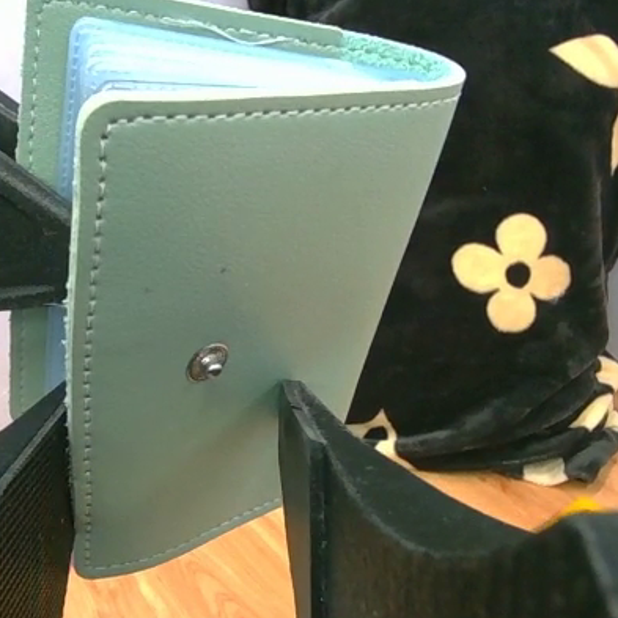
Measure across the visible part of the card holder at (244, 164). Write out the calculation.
True size ≈ 11.5 cm
Edges: (157, 562), (250, 13)
Size in the image = √((250 − 157)² + (562 − 13)²) = 557 px
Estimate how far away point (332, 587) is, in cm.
9.2
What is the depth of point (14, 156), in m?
0.137
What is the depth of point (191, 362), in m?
0.122
